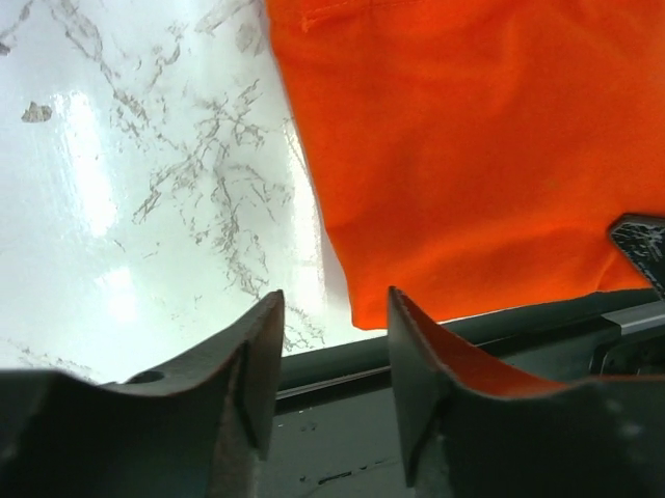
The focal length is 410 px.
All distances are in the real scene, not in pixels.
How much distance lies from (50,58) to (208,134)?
2.55 inches

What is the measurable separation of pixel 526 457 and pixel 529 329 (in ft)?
0.985

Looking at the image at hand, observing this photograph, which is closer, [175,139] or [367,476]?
[175,139]

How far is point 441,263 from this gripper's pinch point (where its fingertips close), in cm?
7.5

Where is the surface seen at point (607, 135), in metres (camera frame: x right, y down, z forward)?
(0.113, -0.048, 0.169)

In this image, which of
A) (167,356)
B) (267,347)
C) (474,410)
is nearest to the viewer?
(474,410)

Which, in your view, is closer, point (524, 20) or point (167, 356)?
point (524, 20)

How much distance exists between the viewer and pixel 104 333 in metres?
0.201

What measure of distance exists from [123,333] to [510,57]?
0.753 ft

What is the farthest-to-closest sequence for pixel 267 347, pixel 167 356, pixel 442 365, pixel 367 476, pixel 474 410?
pixel 367 476 → pixel 167 356 → pixel 267 347 → pixel 442 365 → pixel 474 410

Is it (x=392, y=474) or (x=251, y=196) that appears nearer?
(x=251, y=196)

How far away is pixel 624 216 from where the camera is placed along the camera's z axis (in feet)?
0.570

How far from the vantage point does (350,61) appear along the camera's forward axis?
18.6 centimetres

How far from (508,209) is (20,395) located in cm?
18.7

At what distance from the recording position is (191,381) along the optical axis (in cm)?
7.2

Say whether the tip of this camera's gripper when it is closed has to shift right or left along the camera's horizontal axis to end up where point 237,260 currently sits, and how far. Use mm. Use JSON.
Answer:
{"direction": "left", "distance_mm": 51}

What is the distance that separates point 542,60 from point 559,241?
0.080 metres

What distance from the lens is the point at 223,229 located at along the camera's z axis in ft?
0.671

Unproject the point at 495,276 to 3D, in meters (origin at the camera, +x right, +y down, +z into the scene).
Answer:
(0.076, 0.013, 0.196)

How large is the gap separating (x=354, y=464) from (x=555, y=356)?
177 mm

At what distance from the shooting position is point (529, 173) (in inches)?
7.14

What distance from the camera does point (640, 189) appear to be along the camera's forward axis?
17.0 cm

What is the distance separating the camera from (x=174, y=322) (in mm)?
211

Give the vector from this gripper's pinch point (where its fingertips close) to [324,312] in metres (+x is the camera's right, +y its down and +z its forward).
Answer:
(-0.006, 0.018, 0.090)

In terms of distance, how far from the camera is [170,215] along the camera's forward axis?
19.4 centimetres

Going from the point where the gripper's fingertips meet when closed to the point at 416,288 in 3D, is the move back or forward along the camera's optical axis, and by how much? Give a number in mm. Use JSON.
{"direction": "forward", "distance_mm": 58}

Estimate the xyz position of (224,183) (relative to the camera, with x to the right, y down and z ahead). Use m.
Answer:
(-0.055, -0.033, 0.197)
